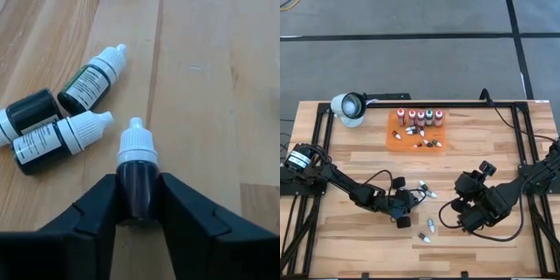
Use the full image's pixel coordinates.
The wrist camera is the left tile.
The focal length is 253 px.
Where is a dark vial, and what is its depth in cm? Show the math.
Location: (137, 173)
Opposite edges: (118, 166), (158, 169)
Span in the image = √((158 - 118)² + (169 - 166)²) = 40 px
Physical span ≈ 1.6 cm
Depth = focal length · physical span / span in the image = 253 · 1.6 / 40 = 10.1 cm
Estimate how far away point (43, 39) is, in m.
0.17
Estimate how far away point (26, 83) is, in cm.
15.5
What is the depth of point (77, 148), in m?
0.12
